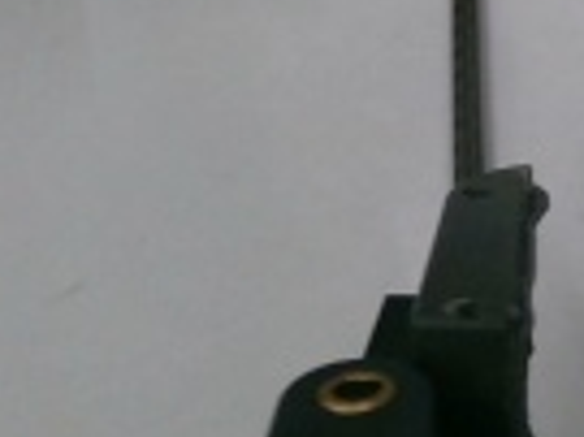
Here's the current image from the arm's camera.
the point at (x=41, y=127) z distance from camera (centimeters): 19.6
measured distance the point at (x=123, y=153) to the point at (x=114, y=257) (centimeters): 2.1
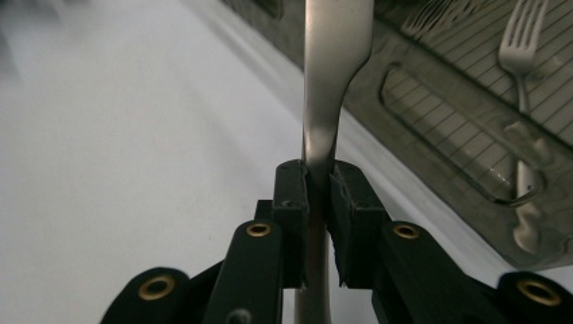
the silver metal knife at (x=334, y=54) z distance from camera (centimeters): 8.2
measured distance the fork at (x=525, y=41) to the silver metal knife at (x=334, y=54) (centimeters): 23.0
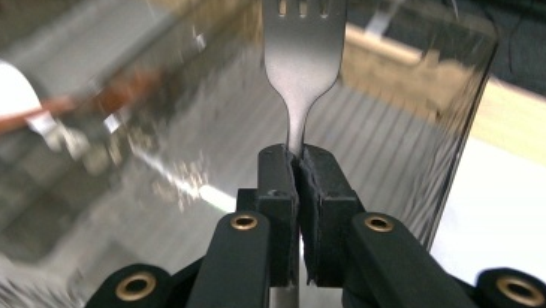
the point at (x=319, y=112) z distance from camera (centimeters): 25.9
measured distance the point at (x=495, y=54) to the point at (x=91, y=263) (centimeters): 27.5
